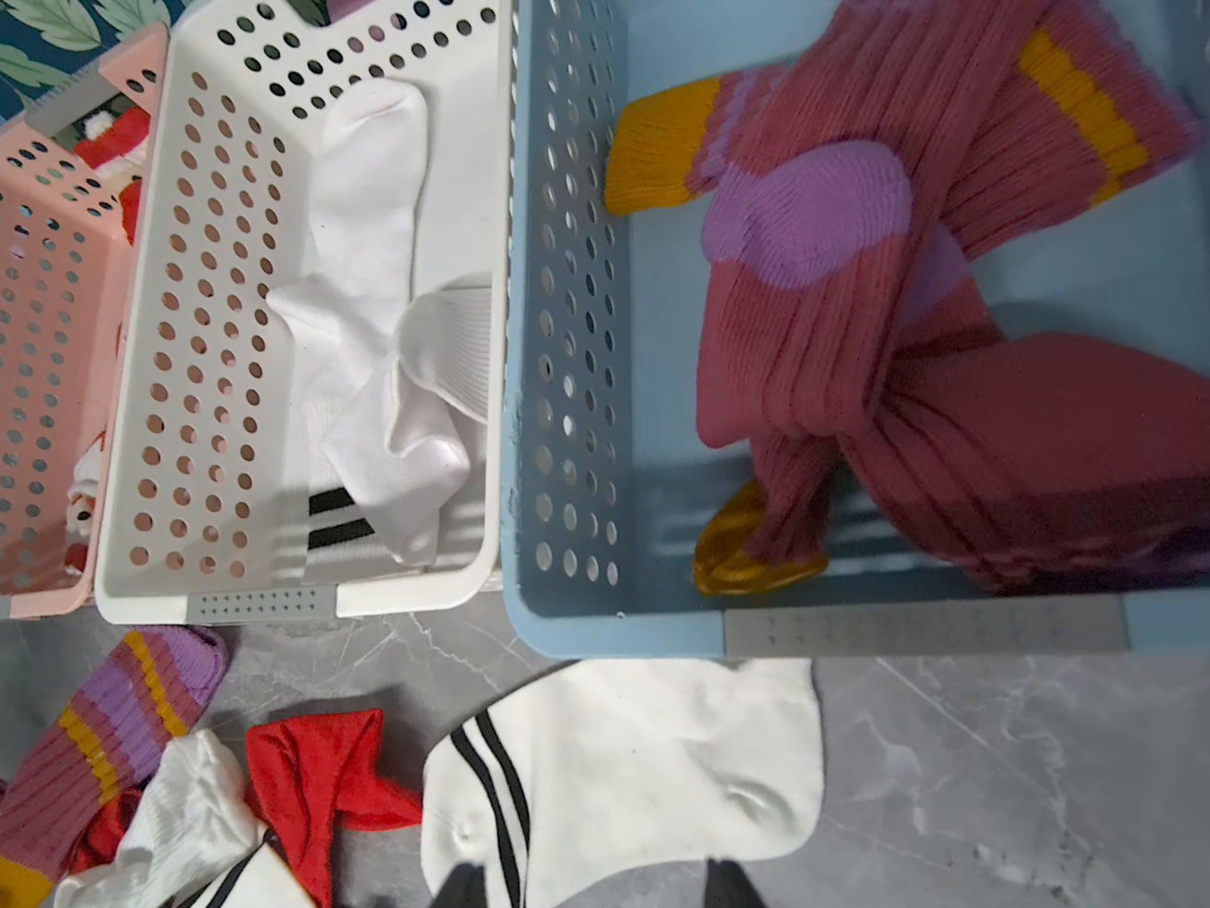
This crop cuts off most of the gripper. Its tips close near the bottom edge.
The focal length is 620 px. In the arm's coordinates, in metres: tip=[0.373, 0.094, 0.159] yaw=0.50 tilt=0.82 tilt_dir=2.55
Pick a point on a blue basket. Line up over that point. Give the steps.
Blue basket: pixel (1188, 271)
Where the gripper would land: (759, 789)
Error right in the image ≈ 0.141 m
Error up in the image ≈ 0.151 m
Image right, in the arm's axes = (cos(yaw), sin(yaw)) = (cos(0.50), sin(0.50)) = (0.878, 0.479)
Image up, in the arm's axes = (-sin(yaw), cos(yaw)) = (-0.479, 0.878)
Move = error right × image right + error up × image up = 0.141 × (0.878, 0.479) + 0.151 × (-0.479, 0.878) = (0.051, 0.200) m
Goal = tip + move = (0.373, 0.094) + (0.051, 0.200) = (0.424, 0.294) m
Length of the move = √(0.051² + 0.200²) = 0.206 m
Lined up to begin with (within 0.02 m)? 0.206 ≥ 0.02, so no
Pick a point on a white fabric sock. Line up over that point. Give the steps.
White fabric sock: pixel (637, 761)
Where the gripper would land: (759, 789)
Error right in the image ≈ -0.046 m
Error up in the image ≈ 0.007 m
Image right, in the arm's axes = (cos(yaw), sin(yaw)) = (cos(0.50), sin(0.50)) = (0.878, 0.479)
Image up, in the arm's axes = (-sin(yaw), cos(yaw)) = (-0.479, 0.878)
Move = error right × image right + error up × image up = -0.046 × (0.878, 0.479) + 0.007 × (-0.479, 0.878) = (-0.044, -0.016) m
Goal = tip + move = (0.373, 0.094) + (-0.044, -0.016) = (0.329, 0.078) m
Length of the move = √((-0.044)² + (-0.016)²) = 0.047 m
Lined up to begin with (within 0.02 m)? 0.047 ≥ 0.02, so no
